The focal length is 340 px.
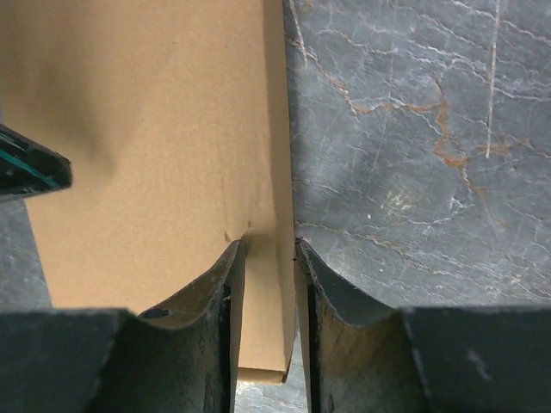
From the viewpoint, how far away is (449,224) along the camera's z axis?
0.158 metres

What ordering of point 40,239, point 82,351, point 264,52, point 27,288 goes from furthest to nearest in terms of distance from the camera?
point 27,288 → point 40,239 → point 264,52 → point 82,351

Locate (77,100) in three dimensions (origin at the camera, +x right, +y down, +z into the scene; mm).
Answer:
(-86, -47, 147)

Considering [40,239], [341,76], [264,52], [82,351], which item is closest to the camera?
[82,351]

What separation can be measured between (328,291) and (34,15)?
6.46 inches

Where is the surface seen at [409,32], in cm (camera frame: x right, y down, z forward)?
(5.7, -7.4, 14.1)

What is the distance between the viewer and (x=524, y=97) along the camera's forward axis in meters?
0.138

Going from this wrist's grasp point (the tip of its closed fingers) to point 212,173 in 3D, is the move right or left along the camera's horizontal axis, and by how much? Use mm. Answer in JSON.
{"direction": "left", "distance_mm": 24}

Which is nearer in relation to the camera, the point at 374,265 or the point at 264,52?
the point at 264,52

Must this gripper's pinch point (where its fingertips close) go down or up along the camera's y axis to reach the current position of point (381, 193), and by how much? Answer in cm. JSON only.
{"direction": "up", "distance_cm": 2.5}

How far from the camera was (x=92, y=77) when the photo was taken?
14.3cm

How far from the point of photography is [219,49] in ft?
0.428

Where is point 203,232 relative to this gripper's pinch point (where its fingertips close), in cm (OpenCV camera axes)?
(-3.0, -0.7, 0.3)

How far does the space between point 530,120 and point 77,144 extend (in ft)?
0.650

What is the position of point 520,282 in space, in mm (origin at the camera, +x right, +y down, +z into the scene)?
(116, 36, 157)

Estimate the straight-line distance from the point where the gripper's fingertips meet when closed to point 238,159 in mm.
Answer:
41

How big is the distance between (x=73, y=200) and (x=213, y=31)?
10.3 cm

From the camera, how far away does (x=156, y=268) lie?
0.162 metres

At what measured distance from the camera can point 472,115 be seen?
0.471 ft

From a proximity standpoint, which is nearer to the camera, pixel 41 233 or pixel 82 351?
pixel 82 351

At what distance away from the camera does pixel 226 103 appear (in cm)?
13.5

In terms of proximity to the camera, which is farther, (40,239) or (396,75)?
(40,239)

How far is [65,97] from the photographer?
0.148m

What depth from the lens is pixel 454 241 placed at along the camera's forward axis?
159 millimetres

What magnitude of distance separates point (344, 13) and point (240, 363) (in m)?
0.170

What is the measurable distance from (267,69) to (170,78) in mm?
40

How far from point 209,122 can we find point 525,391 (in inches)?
5.10
